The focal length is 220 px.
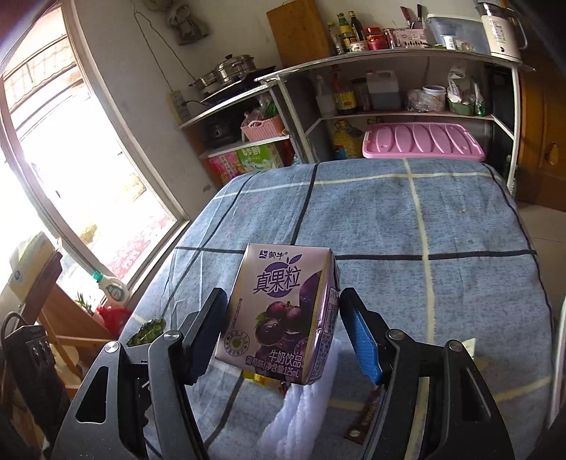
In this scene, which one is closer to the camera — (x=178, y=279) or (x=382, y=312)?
(x=382, y=312)

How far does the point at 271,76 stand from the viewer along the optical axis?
737 millimetres

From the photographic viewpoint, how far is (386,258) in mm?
221

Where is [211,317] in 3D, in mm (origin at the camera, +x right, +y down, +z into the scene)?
(-32, 37, 92)

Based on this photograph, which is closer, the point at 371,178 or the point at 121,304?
the point at 371,178

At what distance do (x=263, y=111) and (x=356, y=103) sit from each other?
1.622 ft

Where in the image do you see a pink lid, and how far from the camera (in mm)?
(420, 140), 718 mm

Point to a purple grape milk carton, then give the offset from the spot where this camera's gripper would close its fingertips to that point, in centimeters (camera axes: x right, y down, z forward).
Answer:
(283, 314), offset (0.0, 0.0, -3.1)

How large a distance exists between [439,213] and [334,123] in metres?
1.122

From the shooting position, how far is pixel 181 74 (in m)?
1.031

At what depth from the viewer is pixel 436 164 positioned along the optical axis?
0.284 m

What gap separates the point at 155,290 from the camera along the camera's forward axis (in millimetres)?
326

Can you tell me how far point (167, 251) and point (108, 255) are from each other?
1.268 metres

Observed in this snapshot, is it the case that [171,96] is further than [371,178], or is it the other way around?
[171,96]

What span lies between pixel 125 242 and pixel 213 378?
7.251 feet

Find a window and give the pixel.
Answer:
(71, 176)

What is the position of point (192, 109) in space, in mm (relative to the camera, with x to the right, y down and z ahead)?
(-581, -837, 1156)

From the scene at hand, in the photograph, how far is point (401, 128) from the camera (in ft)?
2.759

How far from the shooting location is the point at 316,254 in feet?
0.356

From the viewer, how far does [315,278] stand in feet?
0.336
